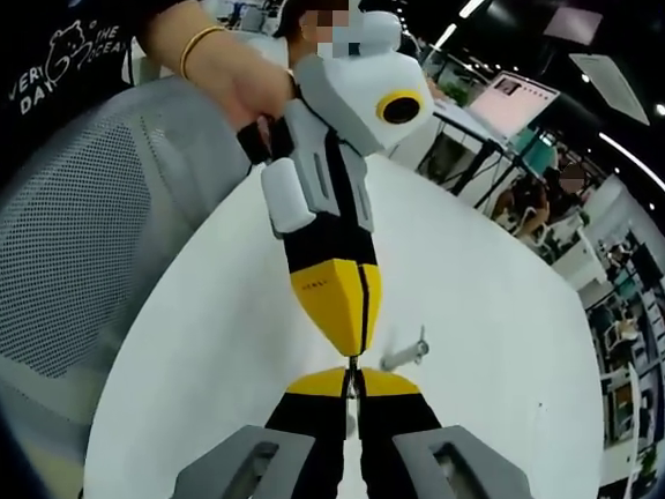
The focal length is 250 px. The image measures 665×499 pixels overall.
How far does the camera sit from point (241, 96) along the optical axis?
131 mm

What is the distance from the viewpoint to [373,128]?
135mm

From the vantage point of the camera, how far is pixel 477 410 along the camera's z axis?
213 millimetres

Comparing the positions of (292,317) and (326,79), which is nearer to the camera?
(326,79)

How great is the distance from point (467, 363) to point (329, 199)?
0.28m

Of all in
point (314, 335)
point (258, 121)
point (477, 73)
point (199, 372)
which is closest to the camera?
point (258, 121)

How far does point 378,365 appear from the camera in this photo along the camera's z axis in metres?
0.22

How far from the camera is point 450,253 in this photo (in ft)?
1.26

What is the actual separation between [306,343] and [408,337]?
0.12 m

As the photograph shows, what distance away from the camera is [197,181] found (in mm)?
281

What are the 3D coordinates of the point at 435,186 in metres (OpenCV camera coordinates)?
(0.246, -0.153, 0.534)

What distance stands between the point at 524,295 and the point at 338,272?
0.53 metres

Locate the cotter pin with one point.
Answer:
(352, 370)

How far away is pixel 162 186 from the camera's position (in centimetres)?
23.9

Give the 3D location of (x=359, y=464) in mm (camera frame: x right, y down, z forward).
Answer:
(22, 190, 152)

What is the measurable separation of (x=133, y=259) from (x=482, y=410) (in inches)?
18.53

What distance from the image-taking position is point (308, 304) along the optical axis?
105mm

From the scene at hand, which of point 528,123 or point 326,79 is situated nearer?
point 326,79
